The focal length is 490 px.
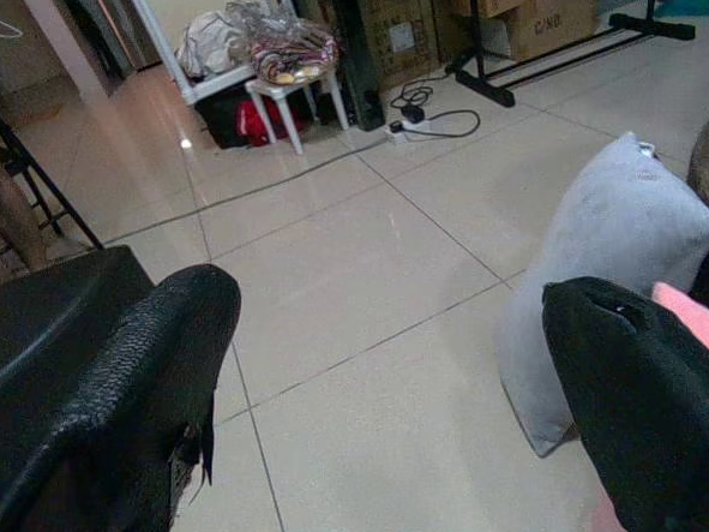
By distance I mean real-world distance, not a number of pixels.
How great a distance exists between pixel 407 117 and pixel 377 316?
0.858 metres

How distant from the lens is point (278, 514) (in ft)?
2.616

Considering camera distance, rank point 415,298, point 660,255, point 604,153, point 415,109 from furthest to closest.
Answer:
point 415,109, point 415,298, point 604,153, point 660,255

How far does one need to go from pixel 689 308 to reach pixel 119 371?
54.5cm

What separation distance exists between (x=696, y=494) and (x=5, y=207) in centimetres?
154.0

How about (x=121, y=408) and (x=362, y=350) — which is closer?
(x=121, y=408)

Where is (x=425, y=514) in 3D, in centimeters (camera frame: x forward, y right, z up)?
(73.7, 10.6, -37.1)

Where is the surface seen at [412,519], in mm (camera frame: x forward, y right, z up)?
(736, 86, -377)

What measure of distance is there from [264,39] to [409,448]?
1350 mm

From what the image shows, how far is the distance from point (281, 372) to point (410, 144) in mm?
920

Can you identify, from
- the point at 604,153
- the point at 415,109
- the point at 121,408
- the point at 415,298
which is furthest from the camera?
the point at 415,109

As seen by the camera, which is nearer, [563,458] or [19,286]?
[563,458]

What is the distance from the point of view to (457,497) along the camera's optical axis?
743 millimetres

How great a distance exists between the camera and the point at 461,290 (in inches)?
41.43

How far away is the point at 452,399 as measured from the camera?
86.8 cm

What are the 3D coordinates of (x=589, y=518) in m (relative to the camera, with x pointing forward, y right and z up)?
(0.669, 0.318, -0.341)

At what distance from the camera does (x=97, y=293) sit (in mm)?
861

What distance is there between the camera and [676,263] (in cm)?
54.7

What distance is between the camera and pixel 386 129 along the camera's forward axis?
5.419 ft

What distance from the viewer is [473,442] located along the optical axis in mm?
801

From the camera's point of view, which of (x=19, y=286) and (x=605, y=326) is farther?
(x=19, y=286)

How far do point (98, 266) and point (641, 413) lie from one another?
96.9 centimetres

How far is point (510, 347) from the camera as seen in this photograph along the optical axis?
768mm
